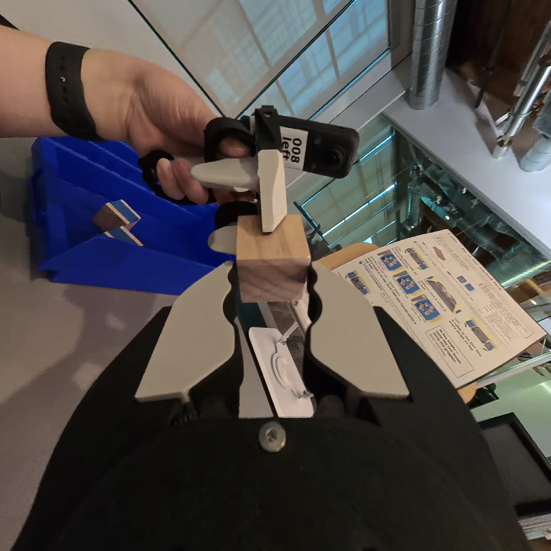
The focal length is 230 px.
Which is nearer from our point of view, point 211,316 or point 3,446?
point 211,316

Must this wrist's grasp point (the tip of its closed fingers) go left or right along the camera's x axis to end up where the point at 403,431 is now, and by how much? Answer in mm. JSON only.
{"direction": "right", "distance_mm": 32}

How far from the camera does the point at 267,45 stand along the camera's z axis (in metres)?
2.335

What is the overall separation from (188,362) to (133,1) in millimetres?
2892

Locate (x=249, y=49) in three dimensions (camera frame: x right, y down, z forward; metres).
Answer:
(-0.261, -2.250, 2.302)

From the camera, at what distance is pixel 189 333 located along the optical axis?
0.266ft

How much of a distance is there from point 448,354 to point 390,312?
0.367ft

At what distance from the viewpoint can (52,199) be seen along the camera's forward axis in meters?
0.259

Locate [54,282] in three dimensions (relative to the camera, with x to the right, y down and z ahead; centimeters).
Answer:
(-24.9, 0.8, 26.1)

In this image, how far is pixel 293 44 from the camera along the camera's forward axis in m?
2.423

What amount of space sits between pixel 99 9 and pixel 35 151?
246.8cm

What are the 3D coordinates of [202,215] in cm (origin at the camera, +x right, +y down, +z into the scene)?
(-16.9, -14.0, 53.6)

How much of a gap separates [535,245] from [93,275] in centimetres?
316.3

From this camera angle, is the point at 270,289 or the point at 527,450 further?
the point at 527,450

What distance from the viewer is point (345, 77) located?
2.928m

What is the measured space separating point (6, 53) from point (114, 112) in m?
0.067

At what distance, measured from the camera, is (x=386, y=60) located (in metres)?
2.878

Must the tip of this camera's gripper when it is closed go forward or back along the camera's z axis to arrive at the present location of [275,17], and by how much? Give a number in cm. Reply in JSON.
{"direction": "forward", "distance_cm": 205.1}

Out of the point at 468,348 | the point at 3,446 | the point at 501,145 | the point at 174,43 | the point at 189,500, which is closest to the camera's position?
the point at 189,500

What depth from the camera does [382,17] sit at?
2.569 meters

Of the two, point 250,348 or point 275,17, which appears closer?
point 250,348

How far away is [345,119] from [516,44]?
1.663m

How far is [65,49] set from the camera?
17.2cm

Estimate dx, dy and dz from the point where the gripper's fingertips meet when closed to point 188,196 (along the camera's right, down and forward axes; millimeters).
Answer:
(-74, -62, 54)

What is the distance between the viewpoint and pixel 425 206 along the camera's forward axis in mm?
4791

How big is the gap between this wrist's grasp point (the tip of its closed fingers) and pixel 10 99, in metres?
0.230

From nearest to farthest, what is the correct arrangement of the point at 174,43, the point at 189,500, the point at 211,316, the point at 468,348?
the point at 189,500 → the point at 211,316 → the point at 468,348 → the point at 174,43
